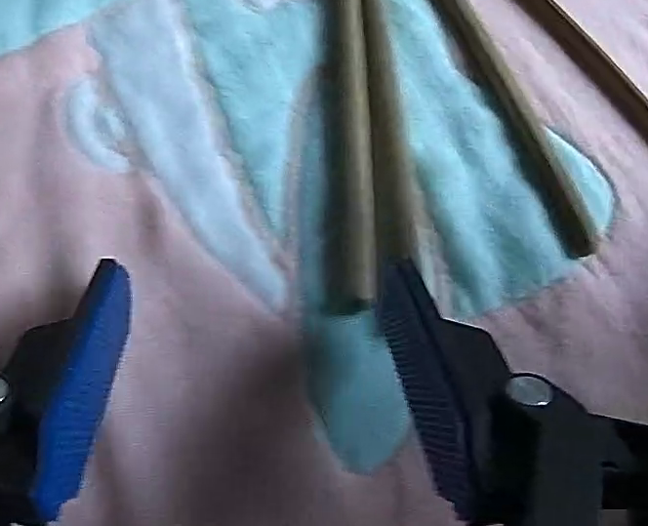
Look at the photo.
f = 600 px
the paired chopsticks @ (355,76) z distance from camera:
17 centimetres
the surface at (306,449) distance from lens:
13 centimetres
the surface at (505,19) depth value:
20 centimetres
the surface at (86,520) depth beyond the surface at (567,433):
4 centimetres
distance camera to the surface at (271,93):
17 centimetres
viewer distance to the surface at (213,21):
18 centimetres
